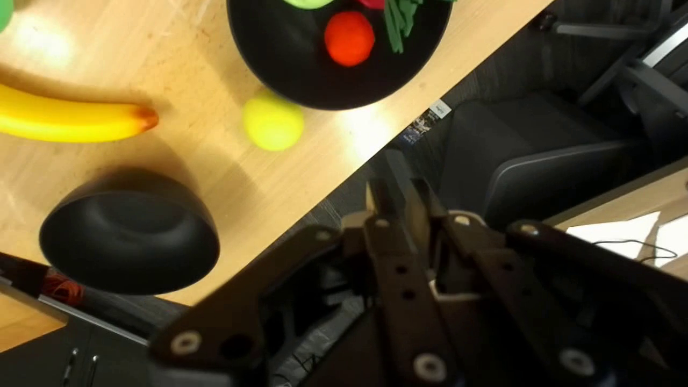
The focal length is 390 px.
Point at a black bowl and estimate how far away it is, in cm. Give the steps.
Pixel: (322, 94)
Edges: (241, 55), (431, 55)
Span in the image = 431 - 241 = 190 px
Real span: about 15.6 cm
Distance = focal length * real span / span in the image = 390 * 15.6 / 190 = 32.0 cm
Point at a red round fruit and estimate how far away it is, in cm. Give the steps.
Pixel: (349, 38)
Edges: (324, 38), (374, 38)
Span in the image = 374 - 324 = 50 px
Real span: about 4.3 cm
Distance = focal length * real span / span in the image = 390 * 4.3 / 50 = 33.5 cm
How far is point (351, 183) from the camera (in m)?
1.652
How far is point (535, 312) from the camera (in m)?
0.080
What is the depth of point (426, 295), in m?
0.086
